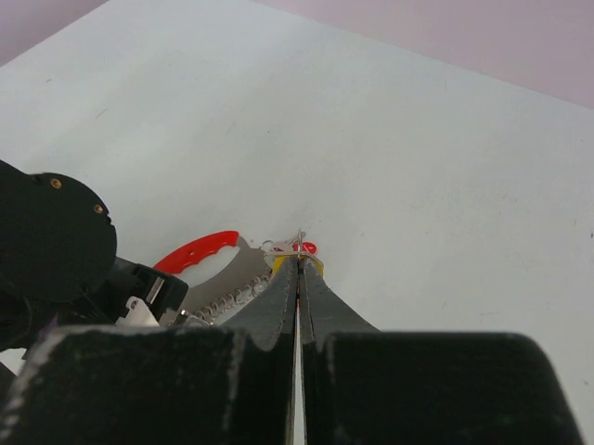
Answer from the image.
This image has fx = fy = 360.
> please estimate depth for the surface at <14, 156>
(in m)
Roughly 0.511 m
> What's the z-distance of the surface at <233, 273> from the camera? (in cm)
Roughly 41.4 cm
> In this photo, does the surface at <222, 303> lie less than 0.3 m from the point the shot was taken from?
No
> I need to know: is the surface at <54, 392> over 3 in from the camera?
No
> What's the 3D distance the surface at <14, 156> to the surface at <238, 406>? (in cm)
Roughly 63.2 cm
